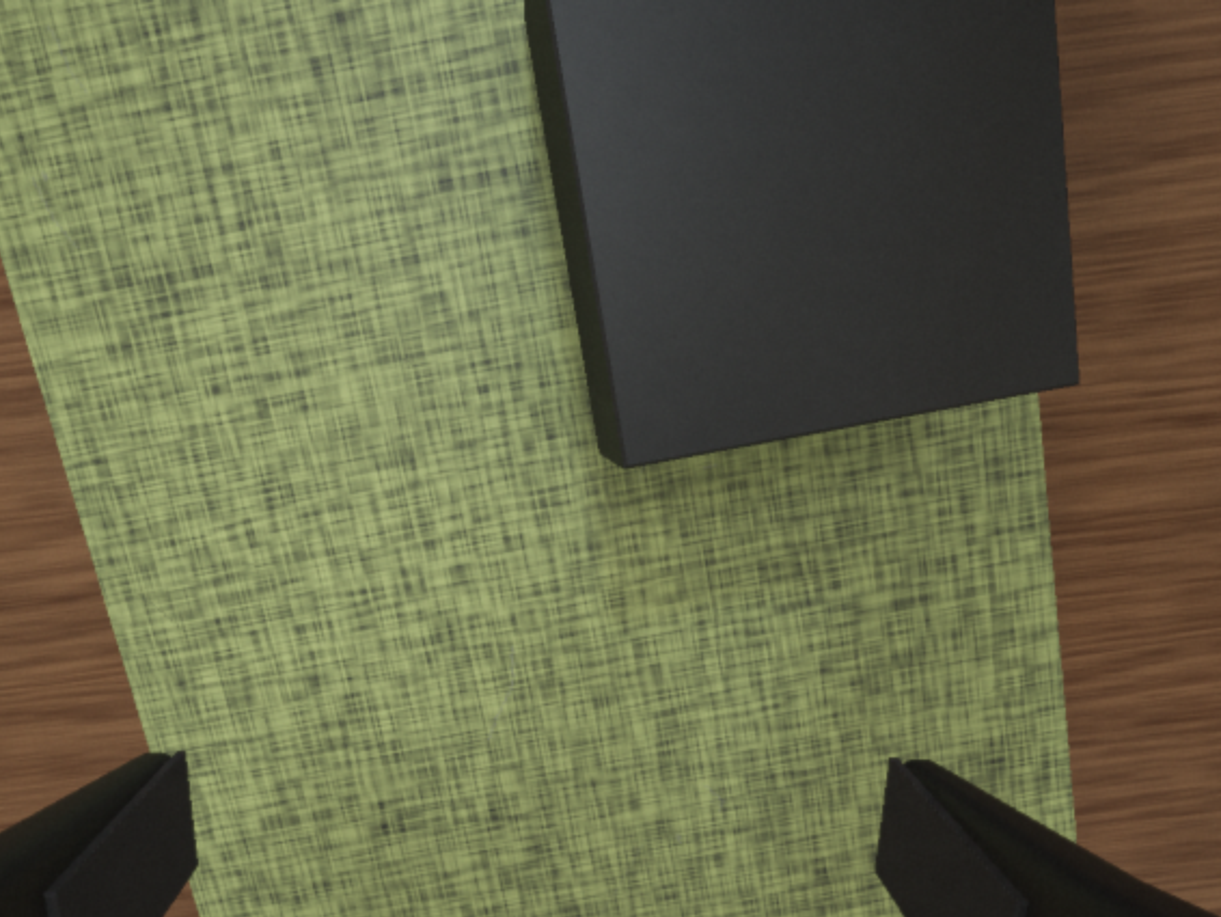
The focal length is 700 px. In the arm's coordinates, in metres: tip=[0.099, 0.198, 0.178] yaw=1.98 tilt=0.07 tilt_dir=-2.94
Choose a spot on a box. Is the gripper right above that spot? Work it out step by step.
Box: at (805, 212)
Where the gripper would land: (533, 592)
Offset right in the image: about 0.054 m
Offset up in the image: about 0.092 m
Image right, in the arm's axes = (cos(yaw), sin(yaw)) = (cos(1.98), sin(1.98)) = (-0.398, 0.917)
Image up, in the arm's axes = (-sin(yaw), cos(yaw)) = (-0.917, -0.398)
Move = offset right * image right + offset up * image up = 0.054 * (-0.398, 0.917) + 0.092 * (-0.917, -0.398) = (-0.106, 0.013) m
New position = tip + move = (0.099, 0.198) + (-0.106, 0.013) = (-0.007, 0.211) m
Length of the move = sqrt((-0.106)^2 + 0.013^2) = 0.107 m
Lined up (within 0.02 m)? 0.107 >= 0.02, so no
